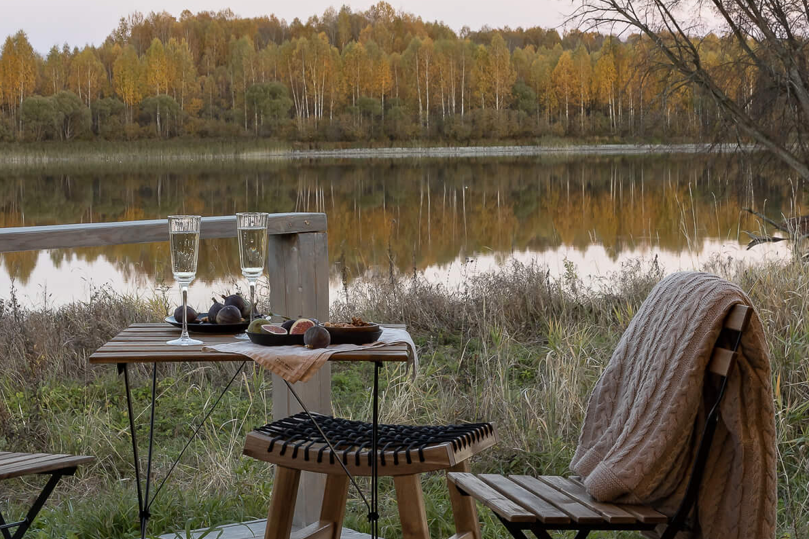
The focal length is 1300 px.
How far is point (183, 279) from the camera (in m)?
3.04
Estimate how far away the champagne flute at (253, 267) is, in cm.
315.0
